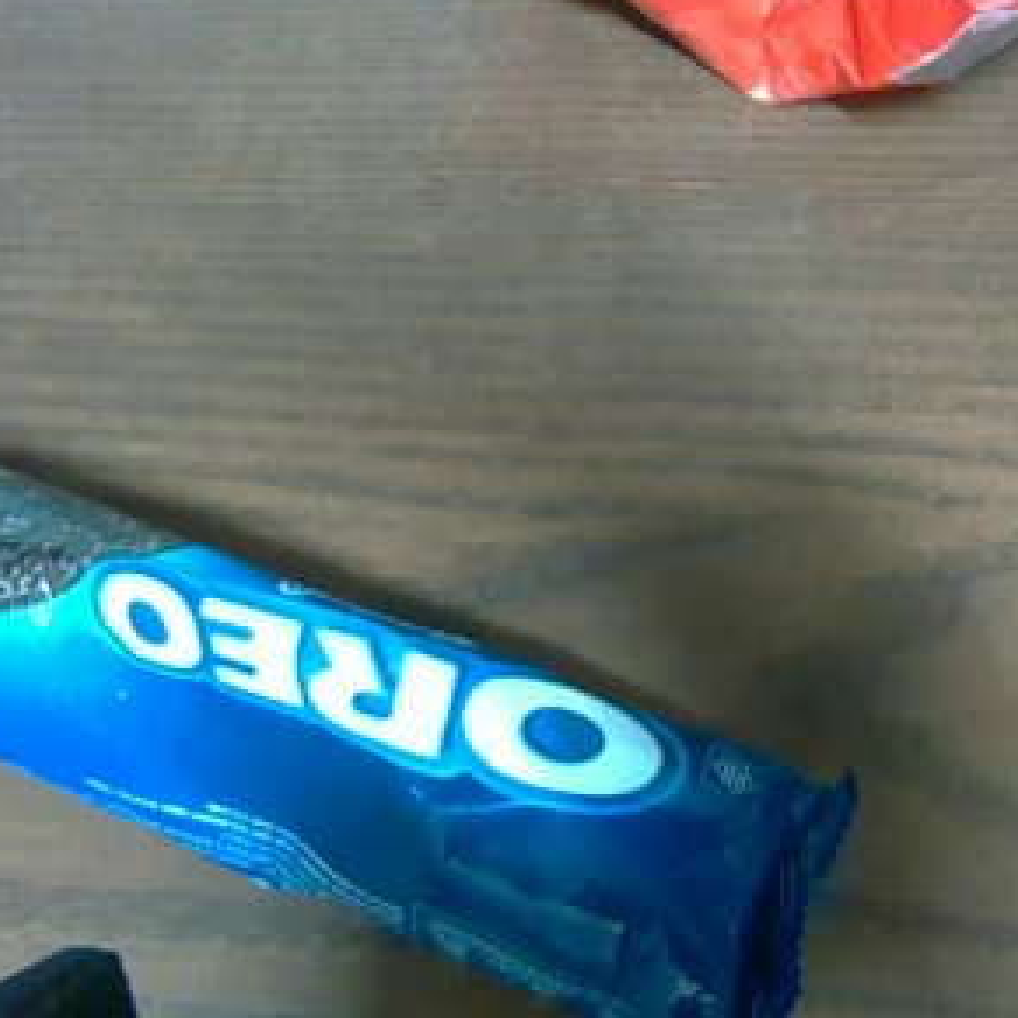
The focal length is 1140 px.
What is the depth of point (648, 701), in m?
0.204
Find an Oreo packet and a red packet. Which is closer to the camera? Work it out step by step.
Oreo packet: pixel (365, 757), depth ≈ 16.1 cm
Red packet: pixel (799, 40), depth ≈ 23.8 cm
Compare the depths: 16.1 < 23.8
Closer: Oreo packet
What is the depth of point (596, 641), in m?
0.208
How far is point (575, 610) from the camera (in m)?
0.210
